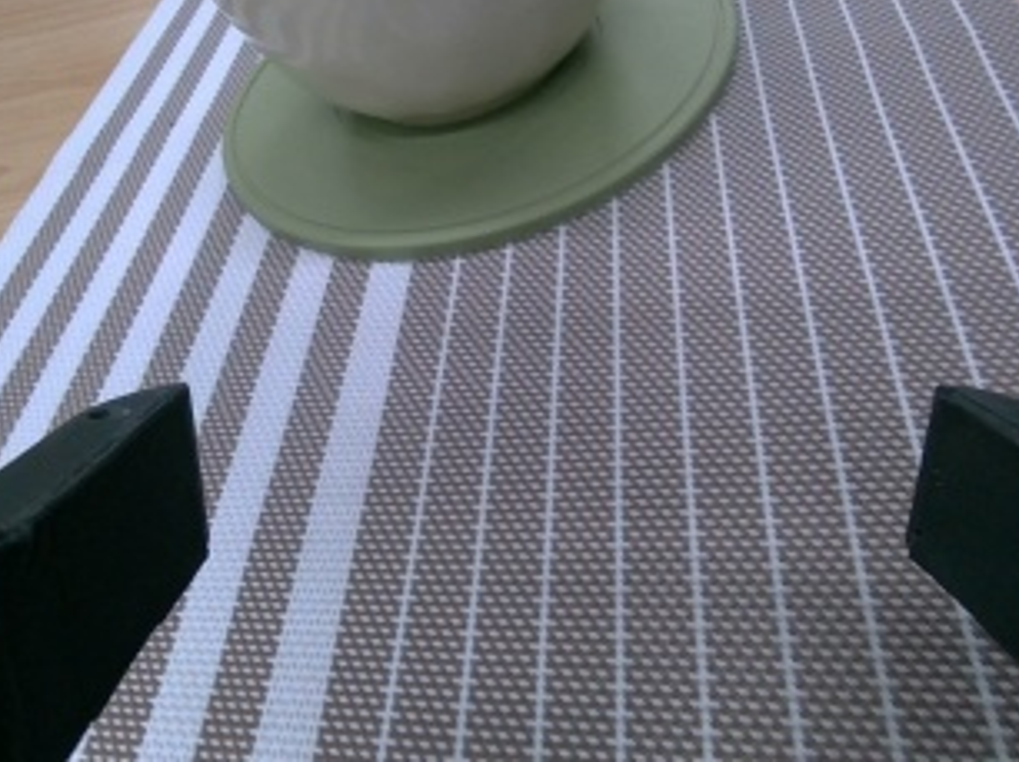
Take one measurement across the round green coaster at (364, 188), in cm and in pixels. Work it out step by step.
Actual span ~ 14.3 cm
Edges: (237, 195), (734, 54)
Span in pixels = sqrt((734 - 237)**2 + (195 - 54)**2) = 517 px
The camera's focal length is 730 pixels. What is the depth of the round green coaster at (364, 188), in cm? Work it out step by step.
Distance from the camera = focal length * actual span / span in pixels = 730 * 14.3 / 517 = 20.2 cm
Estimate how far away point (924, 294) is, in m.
0.141
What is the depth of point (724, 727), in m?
0.107
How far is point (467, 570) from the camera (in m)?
0.132
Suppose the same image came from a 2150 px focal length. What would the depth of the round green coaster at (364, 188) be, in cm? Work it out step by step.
Distance from the camera = focal length * actual span / span in pixels = 2150 * 14.3 / 517 = 59.5 cm
